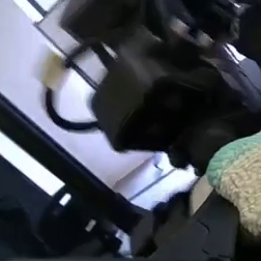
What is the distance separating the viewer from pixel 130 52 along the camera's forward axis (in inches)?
6.94

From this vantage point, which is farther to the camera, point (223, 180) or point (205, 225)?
point (223, 180)

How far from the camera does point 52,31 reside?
129.09 inches

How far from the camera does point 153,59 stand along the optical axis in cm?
17.2

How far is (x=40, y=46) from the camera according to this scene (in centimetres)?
352.2

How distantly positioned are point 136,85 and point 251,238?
0.355 ft

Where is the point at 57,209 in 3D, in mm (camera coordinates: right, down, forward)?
(-311, 355, 1626)

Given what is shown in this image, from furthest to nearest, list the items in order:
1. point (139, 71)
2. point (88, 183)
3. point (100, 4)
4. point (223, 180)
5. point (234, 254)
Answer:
point (88, 183)
point (100, 4)
point (139, 71)
point (223, 180)
point (234, 254)

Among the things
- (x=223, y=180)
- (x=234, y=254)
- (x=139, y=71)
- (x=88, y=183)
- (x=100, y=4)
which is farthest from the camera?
(x=88, y=183)

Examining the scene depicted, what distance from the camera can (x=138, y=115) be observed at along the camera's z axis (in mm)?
173

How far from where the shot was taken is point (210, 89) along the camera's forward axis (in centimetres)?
17.8

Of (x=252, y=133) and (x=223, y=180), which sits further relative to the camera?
(x=252, y=133)

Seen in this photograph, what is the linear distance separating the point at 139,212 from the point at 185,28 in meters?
0.454

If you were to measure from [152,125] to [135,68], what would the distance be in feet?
0.104

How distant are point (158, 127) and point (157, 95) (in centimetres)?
2.3

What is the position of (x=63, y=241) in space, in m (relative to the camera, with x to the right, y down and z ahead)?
(-0.290, 0.508, 1.648)

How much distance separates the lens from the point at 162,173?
3433 millimetres

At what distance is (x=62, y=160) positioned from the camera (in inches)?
22.29

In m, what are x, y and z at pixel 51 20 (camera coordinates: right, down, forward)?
(-0.677, -0.988, 3.273)

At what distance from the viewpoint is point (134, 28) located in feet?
0.677

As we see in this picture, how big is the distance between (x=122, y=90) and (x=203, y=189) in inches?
2.66

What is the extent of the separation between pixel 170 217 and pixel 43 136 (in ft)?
1.291
